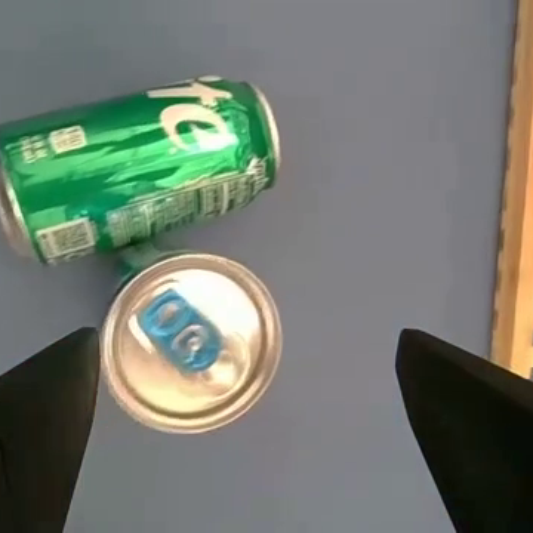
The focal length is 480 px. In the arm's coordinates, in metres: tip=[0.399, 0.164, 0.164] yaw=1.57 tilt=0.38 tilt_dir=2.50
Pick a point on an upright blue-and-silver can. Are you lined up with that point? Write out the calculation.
Upright blue-and-silver can: at (190, 341)
Going straight down, the gripper lands at: (229, 334)
Error right in the picture ≈ -0.011 m
Error up in the picture ≈ -0.001 m
Picture right, in the arm's axes = (cos(yaw), sin(yaw)) = (cos(1.57), sin(1.57)) = (0.001, 1.000)
Picture up, in the arm's axes = (-sin(yaw), cos(yaw)) = (-1.000, 0.001)
Move = error right × picture right + error up × picture up = -0.011 × (0.001, 1.000) + (-0.001) × (-1.000, 0.001) = (0.001, -0.011) m
New position = tip + move = (0.399, 0.164) + (0.001, -0.011) = (0.400, 0.153) m
Length of the move = √(0.001² + (-0.011)²) = 0.011 m
Lined up (within 0.02 m)? 0.011 < 0.02, so yes
